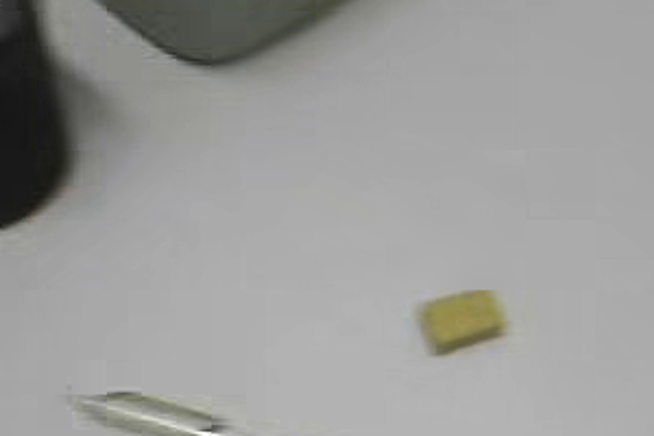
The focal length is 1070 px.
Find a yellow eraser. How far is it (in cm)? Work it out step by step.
Position in the image: (461, 319)
Edges: (425, 332), (499, 307)
Size in the image = sqrt((499 - 425)**2 + (332 - 307)**2) = 78 px
True size ~ 3.3 cm
Depth = focal length * true size / size in the image = 1070 * 3.3 / 78 = 45.3 cm
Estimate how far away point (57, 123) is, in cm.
44.6
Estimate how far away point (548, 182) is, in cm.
49.1
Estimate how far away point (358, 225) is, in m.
0.472
